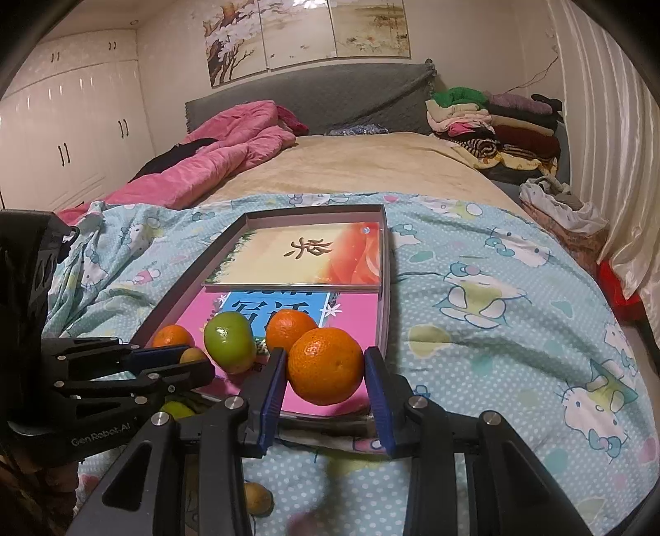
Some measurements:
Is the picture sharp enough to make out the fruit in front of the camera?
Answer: Yes, the fruit is in fairly clear focus and evenly lit.
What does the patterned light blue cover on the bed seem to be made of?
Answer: Soft woven fabric
Looking at this photo, is the spot at (495, 264) or the spot at (297, 410) farther from where the picture was taken?
Answer: The spot at (495, 264)
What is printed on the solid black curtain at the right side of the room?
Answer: The curtain at the right is not black; it is a pale, off-white colour.
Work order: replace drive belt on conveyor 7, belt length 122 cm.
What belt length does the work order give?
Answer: The work order gives a belt length of 122 cm.
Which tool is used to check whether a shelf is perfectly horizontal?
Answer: A spirit level
